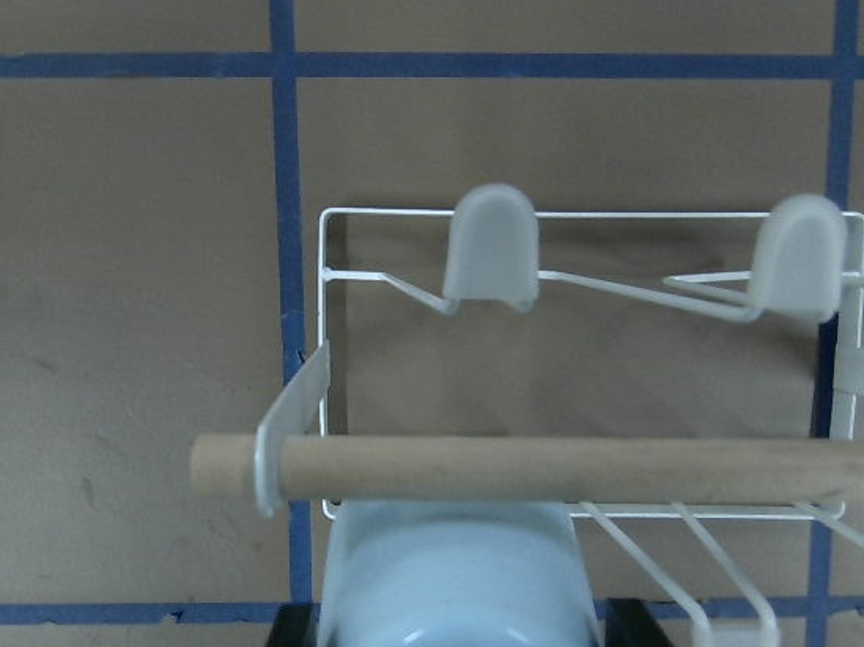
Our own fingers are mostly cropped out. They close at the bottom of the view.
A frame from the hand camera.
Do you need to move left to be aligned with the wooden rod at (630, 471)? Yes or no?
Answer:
no
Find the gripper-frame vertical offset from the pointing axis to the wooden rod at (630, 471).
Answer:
up by 3.8 centimeters
